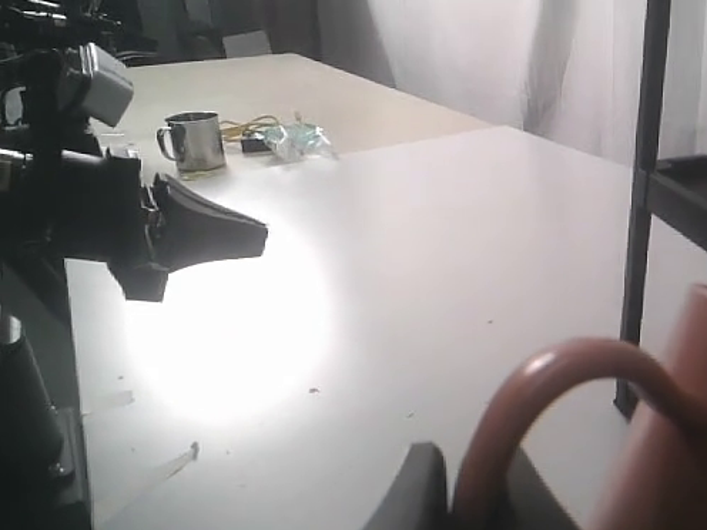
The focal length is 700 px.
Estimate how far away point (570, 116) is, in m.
1.510
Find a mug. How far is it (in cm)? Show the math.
Pixel: (193, 131)
Opposite edges: (159, 147), (221, 137)
Size in pixels = √((221 - 159)² + (147 - 137)²) = 63 px
True size ≈ 10.2 cm
Distance from the camera = focal length × true size / size in pixels = 700 × 10.2 / 63 = 113.3 cm
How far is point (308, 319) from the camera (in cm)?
68.9
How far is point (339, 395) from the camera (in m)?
0.565
